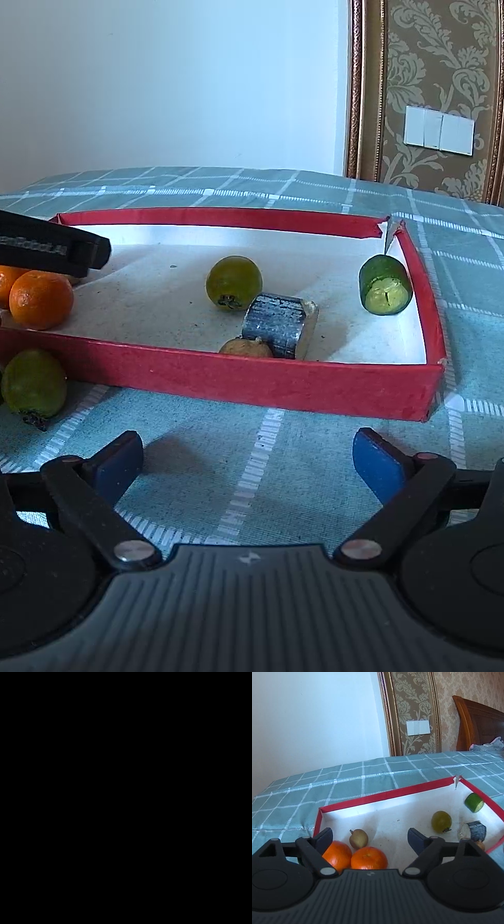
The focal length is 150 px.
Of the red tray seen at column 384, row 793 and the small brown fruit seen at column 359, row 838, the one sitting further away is the red tray.
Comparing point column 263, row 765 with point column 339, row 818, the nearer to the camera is point column 339, row 818.
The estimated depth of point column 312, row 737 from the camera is 685 millimetres.
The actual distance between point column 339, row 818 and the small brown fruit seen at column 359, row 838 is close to 94 millimetres.
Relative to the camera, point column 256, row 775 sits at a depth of 634 millimetres.
